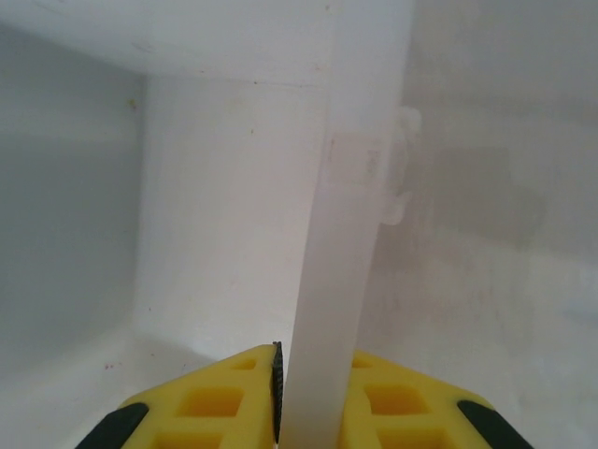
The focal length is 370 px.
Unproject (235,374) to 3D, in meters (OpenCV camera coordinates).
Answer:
(-0.012, 0.030, 0.073)

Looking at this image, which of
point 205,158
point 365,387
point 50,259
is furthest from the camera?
point 205,158

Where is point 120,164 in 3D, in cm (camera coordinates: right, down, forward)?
(-7.2, -2.5, 15.1)

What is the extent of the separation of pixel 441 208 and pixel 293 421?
8.7 centimetres

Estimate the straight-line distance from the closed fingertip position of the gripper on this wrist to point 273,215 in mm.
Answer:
69

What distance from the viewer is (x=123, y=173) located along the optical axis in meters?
0.153

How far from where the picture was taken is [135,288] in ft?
0.561

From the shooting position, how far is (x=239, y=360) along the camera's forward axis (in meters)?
0.080

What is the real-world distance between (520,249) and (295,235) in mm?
77

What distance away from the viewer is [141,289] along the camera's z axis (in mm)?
172

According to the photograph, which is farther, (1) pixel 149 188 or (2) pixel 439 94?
(1) pixel 149 188

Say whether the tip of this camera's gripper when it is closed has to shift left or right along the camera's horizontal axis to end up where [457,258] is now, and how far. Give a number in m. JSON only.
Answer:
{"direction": "right", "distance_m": 0.053}

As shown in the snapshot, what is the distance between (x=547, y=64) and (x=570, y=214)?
0.045 m

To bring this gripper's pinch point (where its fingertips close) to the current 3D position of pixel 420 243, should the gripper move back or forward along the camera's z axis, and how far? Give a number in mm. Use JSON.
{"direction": "forward", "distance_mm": 34}

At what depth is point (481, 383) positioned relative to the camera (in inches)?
4.88

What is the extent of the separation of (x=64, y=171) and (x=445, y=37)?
13.7 centimetres

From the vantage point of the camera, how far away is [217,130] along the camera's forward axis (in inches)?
6.04

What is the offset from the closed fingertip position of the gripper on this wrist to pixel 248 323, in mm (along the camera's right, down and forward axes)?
(-22, 7, 65)

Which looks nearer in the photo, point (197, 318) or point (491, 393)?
point (491, 393)

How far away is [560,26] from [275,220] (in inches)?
4.31

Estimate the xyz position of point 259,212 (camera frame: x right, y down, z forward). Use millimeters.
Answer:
(-15, -5, 152)

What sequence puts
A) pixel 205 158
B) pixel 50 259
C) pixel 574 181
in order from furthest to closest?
pixel 205 158
pixel 50 259
pixel 574 181

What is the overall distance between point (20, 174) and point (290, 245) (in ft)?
0.309

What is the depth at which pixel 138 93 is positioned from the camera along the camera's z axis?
0.154 m

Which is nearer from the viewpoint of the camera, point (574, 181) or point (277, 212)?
point (574, 181)

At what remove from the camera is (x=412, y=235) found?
128mm

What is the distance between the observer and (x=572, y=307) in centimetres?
11.1
